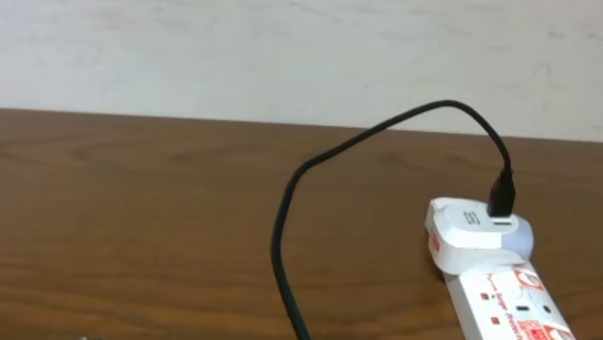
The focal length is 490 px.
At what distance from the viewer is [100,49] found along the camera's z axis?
0.592 meters

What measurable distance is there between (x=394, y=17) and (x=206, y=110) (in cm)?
25.0

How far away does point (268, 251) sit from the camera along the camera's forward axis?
0.392 meters

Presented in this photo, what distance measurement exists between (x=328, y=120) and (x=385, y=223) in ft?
0.737

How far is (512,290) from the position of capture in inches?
12.52

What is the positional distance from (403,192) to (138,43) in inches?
13.71

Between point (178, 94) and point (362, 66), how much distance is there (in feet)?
0.739

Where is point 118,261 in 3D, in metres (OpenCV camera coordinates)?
(-0.138, 0.070, 0.378)

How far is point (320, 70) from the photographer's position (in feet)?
1.944

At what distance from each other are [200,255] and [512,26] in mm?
431

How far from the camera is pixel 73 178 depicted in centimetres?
48.5

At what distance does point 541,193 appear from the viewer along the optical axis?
1.593 feet

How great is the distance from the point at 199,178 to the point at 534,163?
37.0 cm

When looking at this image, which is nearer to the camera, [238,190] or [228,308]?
[228,308]

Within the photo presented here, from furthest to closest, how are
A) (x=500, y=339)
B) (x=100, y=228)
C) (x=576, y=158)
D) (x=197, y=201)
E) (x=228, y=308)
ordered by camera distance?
(x=576, y=158), (x=197, y=201), (x=100, y=228), (x=228, y=308), (x=500, y=339)

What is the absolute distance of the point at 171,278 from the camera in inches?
14.21

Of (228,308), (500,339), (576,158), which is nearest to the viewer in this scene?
(500,339)

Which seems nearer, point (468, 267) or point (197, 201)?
point (468, 267)

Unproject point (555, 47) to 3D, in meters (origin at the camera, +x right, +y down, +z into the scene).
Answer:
(0.298, -0.143, 0.565)

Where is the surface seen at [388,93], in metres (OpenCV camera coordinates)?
(0.107, -0.093, 0.600)

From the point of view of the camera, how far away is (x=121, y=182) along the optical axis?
0.482 metres

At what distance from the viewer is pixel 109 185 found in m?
0.475

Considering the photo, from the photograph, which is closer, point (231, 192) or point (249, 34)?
point (231, 192)
